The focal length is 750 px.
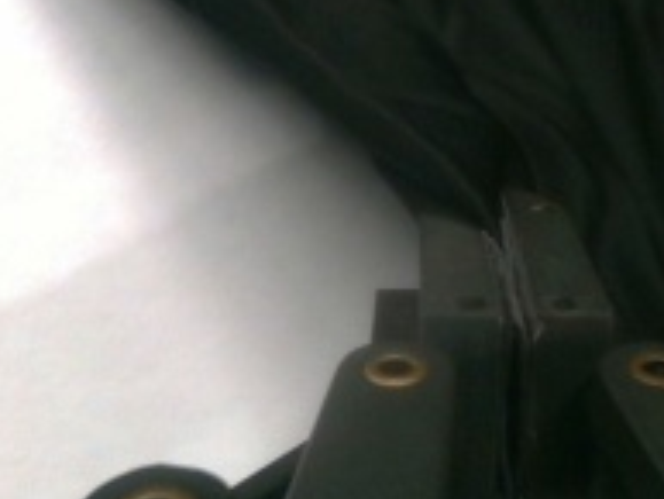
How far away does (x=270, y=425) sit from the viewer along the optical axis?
12.5cm

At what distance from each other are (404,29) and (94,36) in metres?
0.058

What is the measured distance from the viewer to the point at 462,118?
13.6cm

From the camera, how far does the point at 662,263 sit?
135 millimetres

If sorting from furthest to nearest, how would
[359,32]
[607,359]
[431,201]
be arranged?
[359,32], [431,201], [607,359]

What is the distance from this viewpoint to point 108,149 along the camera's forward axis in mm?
135

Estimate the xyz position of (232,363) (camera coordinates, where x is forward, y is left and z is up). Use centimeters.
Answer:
(12.7, 1.6, -1.9)

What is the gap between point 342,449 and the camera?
2.45 inches

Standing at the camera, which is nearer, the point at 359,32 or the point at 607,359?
the point at 607,359

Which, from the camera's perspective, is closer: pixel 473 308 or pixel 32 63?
pixel 473 308

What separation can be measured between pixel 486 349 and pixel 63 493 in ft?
0.230

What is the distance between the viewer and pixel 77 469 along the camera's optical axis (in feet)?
0.384

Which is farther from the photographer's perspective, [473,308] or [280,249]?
[280,249]

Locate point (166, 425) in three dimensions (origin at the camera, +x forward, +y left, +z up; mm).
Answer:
(122, 25, -27)

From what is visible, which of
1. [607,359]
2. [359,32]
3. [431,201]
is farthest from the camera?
[359,32]

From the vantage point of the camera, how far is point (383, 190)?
13.8cm

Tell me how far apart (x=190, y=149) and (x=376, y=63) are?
1.48 inches

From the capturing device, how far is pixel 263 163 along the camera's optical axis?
0.141m

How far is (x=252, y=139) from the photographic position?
14.2 cm

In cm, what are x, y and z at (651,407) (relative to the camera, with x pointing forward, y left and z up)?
(6.4, -2.8, -1.4)

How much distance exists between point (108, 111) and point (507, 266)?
8.2 cm

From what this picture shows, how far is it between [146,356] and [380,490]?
75mm
